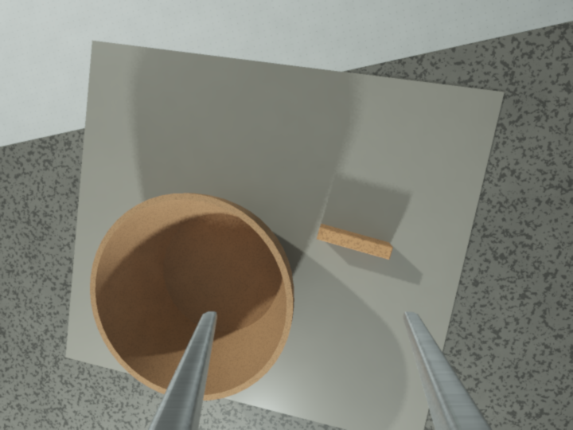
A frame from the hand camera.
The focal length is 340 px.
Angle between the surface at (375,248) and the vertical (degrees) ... 90
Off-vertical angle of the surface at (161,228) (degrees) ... 19
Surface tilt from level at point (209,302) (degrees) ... 0
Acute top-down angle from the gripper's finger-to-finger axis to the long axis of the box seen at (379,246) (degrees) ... 14
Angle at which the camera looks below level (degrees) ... 80
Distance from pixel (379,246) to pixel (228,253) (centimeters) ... 14.7
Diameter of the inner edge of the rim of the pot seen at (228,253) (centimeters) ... 15.9
